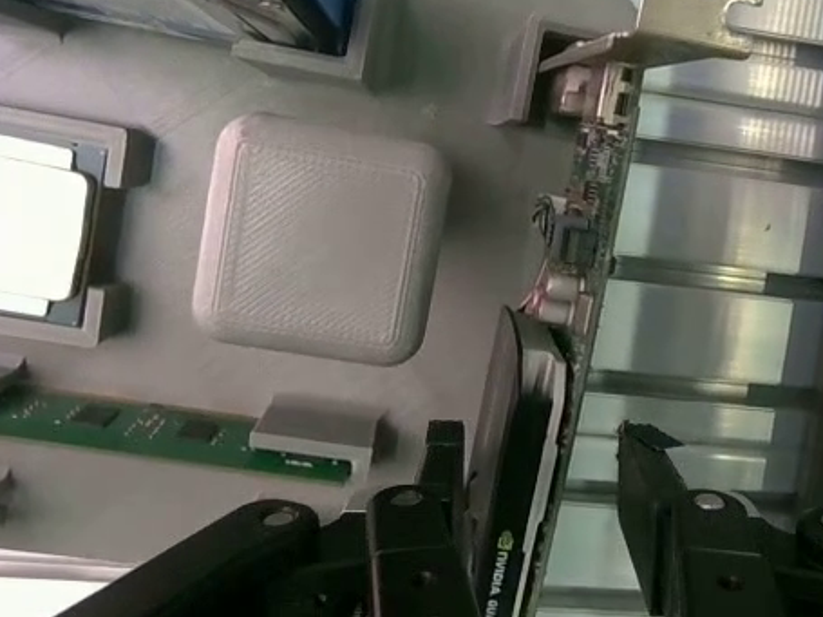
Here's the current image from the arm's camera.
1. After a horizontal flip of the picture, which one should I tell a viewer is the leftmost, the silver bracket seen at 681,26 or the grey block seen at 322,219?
The silver bracket
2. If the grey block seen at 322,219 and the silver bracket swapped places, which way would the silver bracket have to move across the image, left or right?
Left
